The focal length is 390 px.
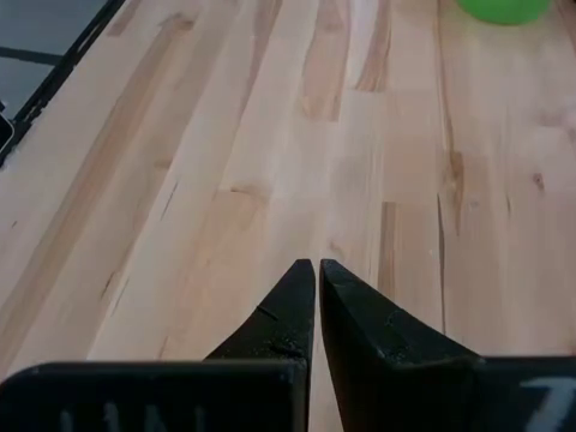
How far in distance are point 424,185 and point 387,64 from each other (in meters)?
0.16

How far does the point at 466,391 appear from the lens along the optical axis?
4.0 cm

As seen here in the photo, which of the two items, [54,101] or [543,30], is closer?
[54,101]

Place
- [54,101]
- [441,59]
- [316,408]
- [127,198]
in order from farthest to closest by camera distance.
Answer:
[441,59]
[54,101]
[127,198]
[316,408]

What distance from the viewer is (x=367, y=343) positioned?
67mm

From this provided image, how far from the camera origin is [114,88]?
0.39 meters

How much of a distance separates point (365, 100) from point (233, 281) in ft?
0.72

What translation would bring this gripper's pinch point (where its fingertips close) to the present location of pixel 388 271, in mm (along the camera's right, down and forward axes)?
(61, 20, 168)

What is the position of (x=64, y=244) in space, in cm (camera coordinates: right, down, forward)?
(-16.5, 2.1, 28.6)

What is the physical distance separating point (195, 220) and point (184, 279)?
49mm

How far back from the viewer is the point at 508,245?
0.29 m

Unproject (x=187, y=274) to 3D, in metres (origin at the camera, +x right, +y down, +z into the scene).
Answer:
(-0.071, 0.041, 0.275)

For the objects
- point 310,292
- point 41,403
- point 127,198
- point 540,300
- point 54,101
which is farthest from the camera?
point 54,101

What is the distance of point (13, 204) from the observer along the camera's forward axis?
0.31m

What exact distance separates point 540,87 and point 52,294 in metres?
0.47

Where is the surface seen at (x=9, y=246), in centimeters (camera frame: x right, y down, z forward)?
(-20.6, 2.3, 28.5)

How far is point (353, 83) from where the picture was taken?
15.44 inches

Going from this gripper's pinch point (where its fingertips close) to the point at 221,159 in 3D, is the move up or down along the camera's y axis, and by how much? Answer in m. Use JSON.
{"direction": "up", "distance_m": 0.068}

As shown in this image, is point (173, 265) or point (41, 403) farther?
point (173, 265)

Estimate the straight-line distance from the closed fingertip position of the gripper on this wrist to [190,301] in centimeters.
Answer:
17.6

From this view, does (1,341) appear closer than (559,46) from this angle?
Yes

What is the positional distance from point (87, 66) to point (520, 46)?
0.47 metres

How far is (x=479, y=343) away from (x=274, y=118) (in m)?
0.25

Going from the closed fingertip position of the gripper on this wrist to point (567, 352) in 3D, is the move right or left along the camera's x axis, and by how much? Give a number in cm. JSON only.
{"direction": "right", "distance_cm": 16.7}

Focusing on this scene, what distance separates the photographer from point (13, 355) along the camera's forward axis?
0.24 meters

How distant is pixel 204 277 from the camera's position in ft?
0.90

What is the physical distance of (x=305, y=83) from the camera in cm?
39.1
